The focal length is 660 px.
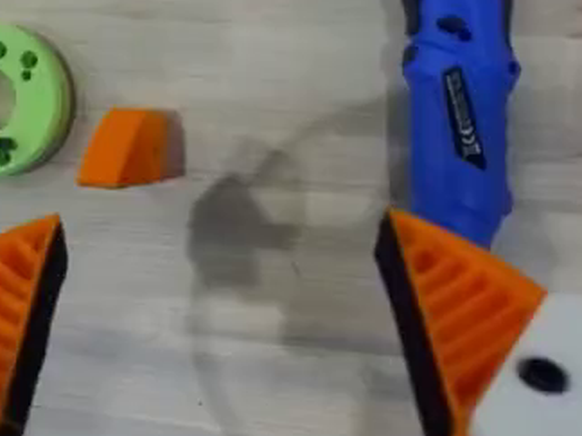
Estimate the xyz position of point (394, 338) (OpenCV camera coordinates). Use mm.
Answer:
(56, 66, 374)

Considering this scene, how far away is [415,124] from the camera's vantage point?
33.2cm

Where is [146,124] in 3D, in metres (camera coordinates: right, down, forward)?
(-0.073, -0.047, 0.324)

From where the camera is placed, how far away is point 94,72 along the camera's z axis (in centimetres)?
36.7

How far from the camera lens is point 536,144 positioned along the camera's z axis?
362mm

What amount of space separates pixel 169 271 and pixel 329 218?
0.316 feet

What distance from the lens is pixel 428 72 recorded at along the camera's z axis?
324 mm

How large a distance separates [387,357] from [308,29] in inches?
7.35

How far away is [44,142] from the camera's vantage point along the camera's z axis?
0.351 meters

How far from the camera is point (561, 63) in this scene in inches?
14.10

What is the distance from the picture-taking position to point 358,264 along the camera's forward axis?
0.371m

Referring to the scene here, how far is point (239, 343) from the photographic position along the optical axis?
1.239 ft

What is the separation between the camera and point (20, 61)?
0.347 m

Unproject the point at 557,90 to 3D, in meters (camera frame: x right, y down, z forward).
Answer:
(0.137, -0.067, 0.359)

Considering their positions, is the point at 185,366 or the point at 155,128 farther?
the point at 185,366

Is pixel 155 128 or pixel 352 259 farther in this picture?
pixel 352 259

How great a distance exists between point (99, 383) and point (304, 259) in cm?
14.3

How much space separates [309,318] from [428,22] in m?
0.169

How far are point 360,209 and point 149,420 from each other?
17.5 centimetres

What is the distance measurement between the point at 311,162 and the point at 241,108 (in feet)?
0.162
